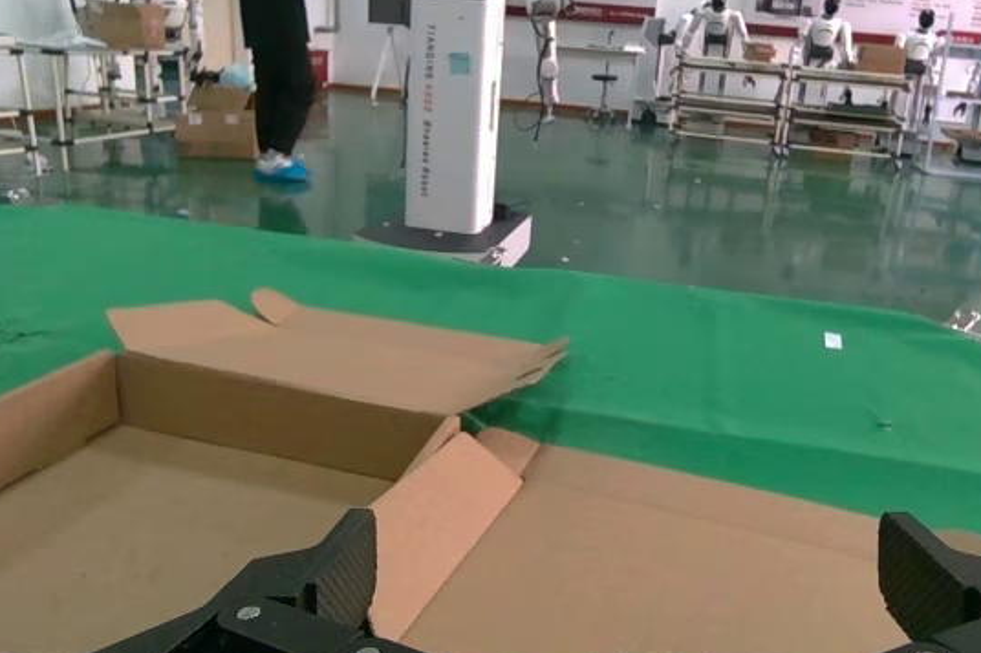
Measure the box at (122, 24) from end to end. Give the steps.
Physical size: about 51.3 cm
Opposite edges: (79, 24), (163, 24)
Apparent size = 163 - 79 = 84 px
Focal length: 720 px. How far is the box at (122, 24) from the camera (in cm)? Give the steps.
Depth = focal length * physical size / apparent size = 720 * 51.3 / 84 = 439.7 cm
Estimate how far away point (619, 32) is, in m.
6.78
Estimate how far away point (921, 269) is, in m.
3.48
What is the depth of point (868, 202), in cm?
465.5
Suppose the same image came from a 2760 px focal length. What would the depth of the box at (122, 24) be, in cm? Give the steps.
Depth = focal length * physical size / apparent size = 2760 * 51.3 / 84 = 1685.6 cm
